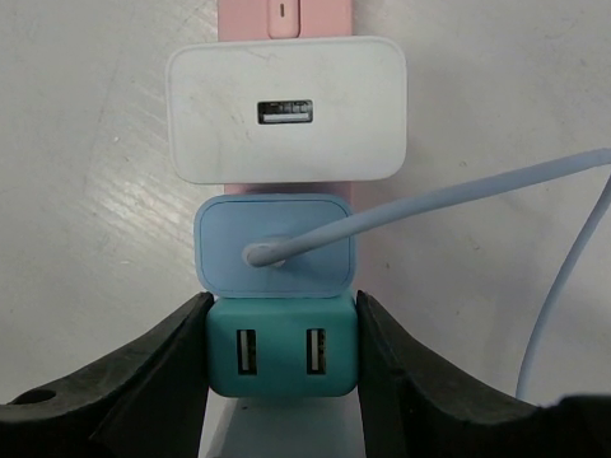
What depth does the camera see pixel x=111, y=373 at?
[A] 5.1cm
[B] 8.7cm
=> B
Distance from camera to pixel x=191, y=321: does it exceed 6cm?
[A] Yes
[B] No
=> A
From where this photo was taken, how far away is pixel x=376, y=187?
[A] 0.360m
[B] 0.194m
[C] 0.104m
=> B
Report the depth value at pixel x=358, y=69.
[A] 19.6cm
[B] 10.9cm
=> B
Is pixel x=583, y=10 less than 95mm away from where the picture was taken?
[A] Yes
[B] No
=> B
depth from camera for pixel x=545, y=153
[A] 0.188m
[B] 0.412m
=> A
